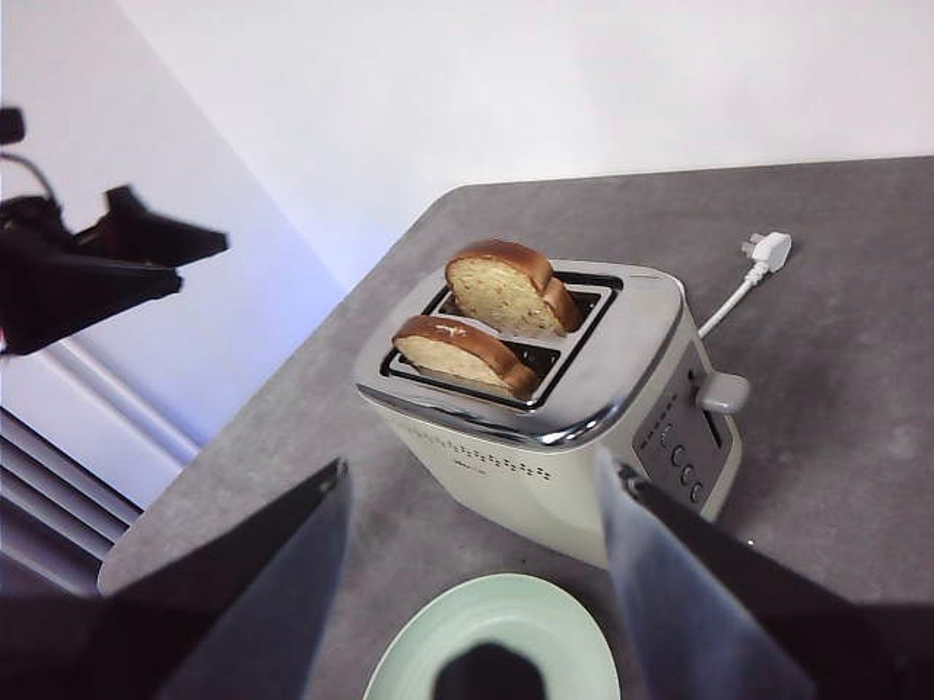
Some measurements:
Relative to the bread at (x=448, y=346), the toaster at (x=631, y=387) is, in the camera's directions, 4 in to the right, 1 in down and 2 in back.
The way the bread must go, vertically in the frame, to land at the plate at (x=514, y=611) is down.
